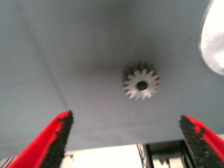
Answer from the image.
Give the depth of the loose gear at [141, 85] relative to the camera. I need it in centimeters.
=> Approx. 15.4 cm.
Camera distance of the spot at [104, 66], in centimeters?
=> Approx. 16.2 cm.
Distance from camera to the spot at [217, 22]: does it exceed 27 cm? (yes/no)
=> No.
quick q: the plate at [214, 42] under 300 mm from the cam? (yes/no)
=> Yes.
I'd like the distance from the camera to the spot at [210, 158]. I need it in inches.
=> Approx. 2.6 in.
